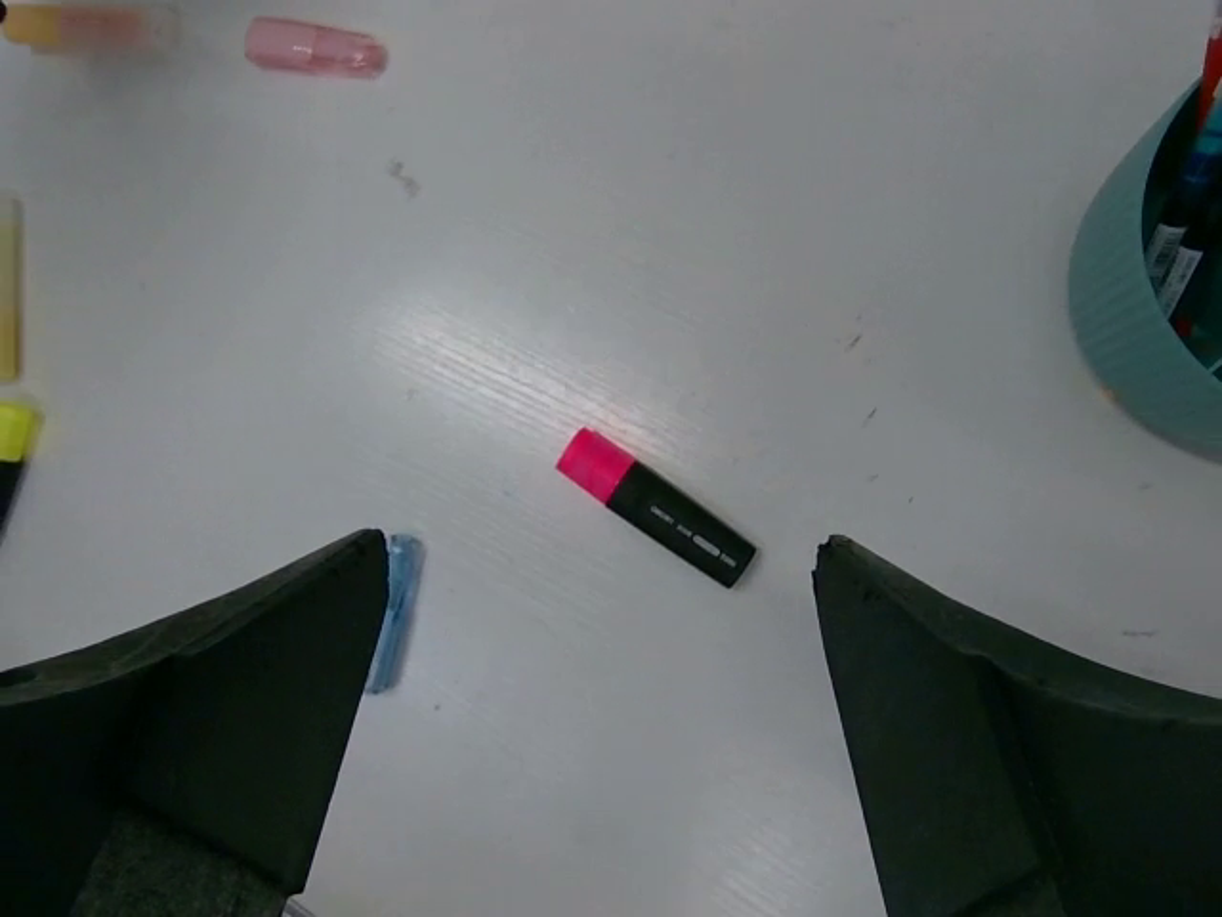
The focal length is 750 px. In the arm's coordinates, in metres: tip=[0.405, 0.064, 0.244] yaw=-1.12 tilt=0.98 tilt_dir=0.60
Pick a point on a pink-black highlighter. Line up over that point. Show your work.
Pink-black highlighter: pixel (634, 491)
Going straight down, the gripper lands at: (713, 535)
Gap right in the image ≈ -0.038 m
Gap up in the image ≈ 0.021 m
Image right, in the arm's axes = (cos(yaw), sin(yaw)) = (cos(-1.12), sin(-1.12)) = (0.436, -0.900)
Image up, in the arm's axes = (-sin(yaw), cos(yaw)) = (0.900, 0.436)
Move = gap right × image right + gap up × image up = -0.038 × (0.436, -0.900) + 0.021 × (0.900, 0.436) = (0.002, 0.043) m
New position = tip + move = (0.405, 0.064) + (0.002, 0.043) = (0.407, 0.107) m
Distance to move = √(0.002² + 0.043²) = 0.043 m
Lined up before the move (within 0.02 m)? 0.043 ≥ 0.02, so no
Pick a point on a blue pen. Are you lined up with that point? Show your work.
Blue pen: pixel (1165, 234)
Going straight down, the gripper lands at: (713, 535)
Gap right in the image ≈ 0.169 m
Gap up in the image ≈ 0.108 m
Image right, in the arm's axes = (cos(yaw), sin(yaw)) = (cos(-1.12), sin(-1.12)) = (0.436, -0.900)
Image up, in the arm's axes = (-sin(yaw), cos(yaw)) = (0.900, 0.436)
Move = gap right × image right + gap up × image up = 0.169 × (0.436, -0.900) + 0.108 × (0.900, 0.436) = (0.171, -0.105) m
New position = tip + move = (0.405, 0.064) + (0.171, -0.105) = (0.576, -0.041) m
Distance to move = √(0.171² + (-0.105)²) = 0.201 m
Lined up (within 0.02 m)? 0.201 ≥ 0.02, so no
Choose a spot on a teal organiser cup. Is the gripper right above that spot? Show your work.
Teal organiser cup: pixel (1152, 373)
Going straight down, the gripper lands at: (713, 535)
Gap right in the image ≈ 0.168 m
Gap up in the image ≈ 0.060 m
Image right, in the arm's axes = (cos(yaw), sin(yaw)) = (cos(-1.12), sin(-1.12)) = (0.436, -0.900)
Image up, in the arm's axes = (-sin(yaw), cos(yaw)) = (0.900, 0.436)
Move = gap right × image right + gap up × image up = 0.168 × (0.436, -0.900) + 0.060 × (0.900, 0.436) = (0.127, -0.125) m
New position = tip + move = (0.405, 0.064) + (0.127, -0.125) = (0.532, -0.061) m
Distance to move = √(0.127² + (-0.125)²) = 0.178 m
Lined up (within 0.02 m)? 0.178 ≥ 0.02, so no
